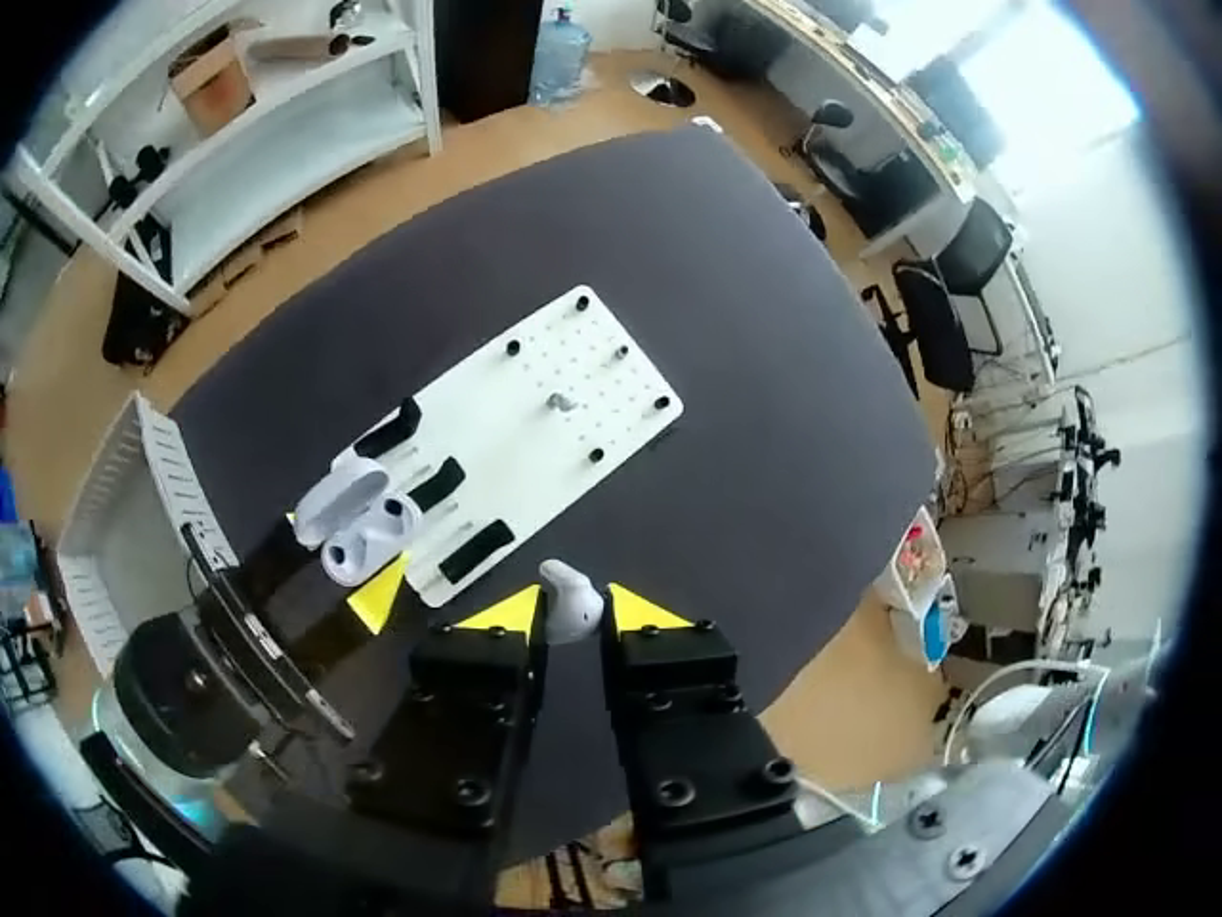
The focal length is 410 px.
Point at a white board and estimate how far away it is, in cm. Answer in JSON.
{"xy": [524, 449], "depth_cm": 34.3}
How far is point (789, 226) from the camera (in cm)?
46.3
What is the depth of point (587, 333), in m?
0.368
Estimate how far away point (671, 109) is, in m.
1.411
